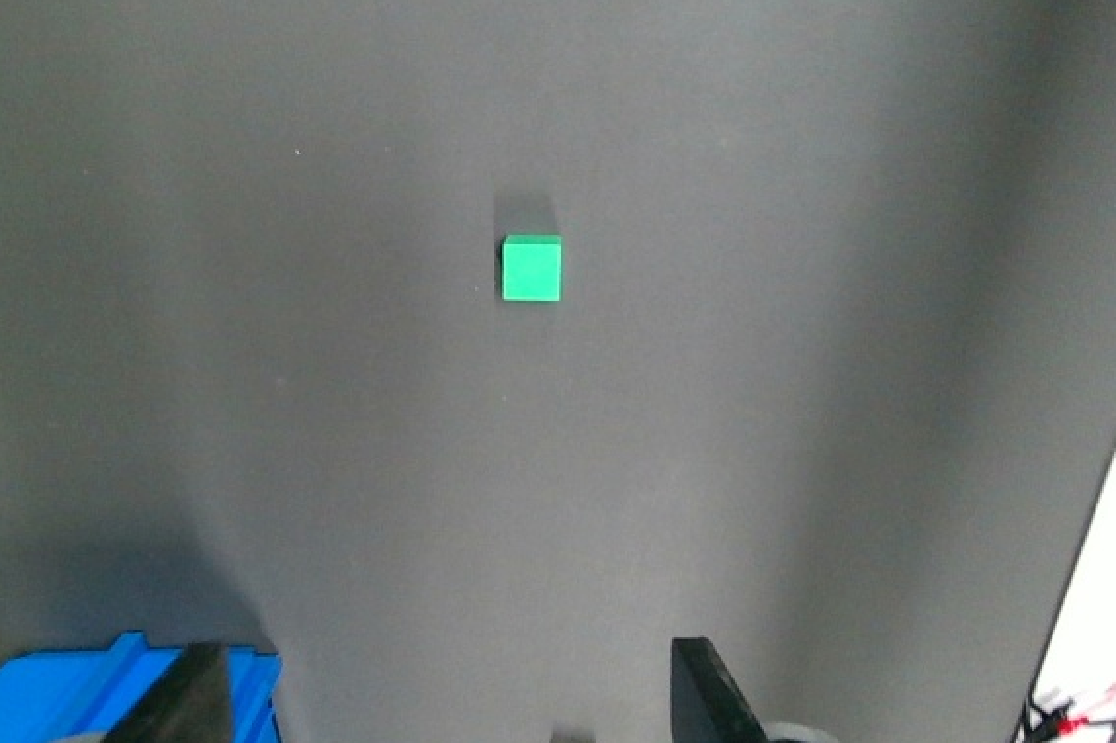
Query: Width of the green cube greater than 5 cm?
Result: No
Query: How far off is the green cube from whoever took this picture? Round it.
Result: That's 46 cm.
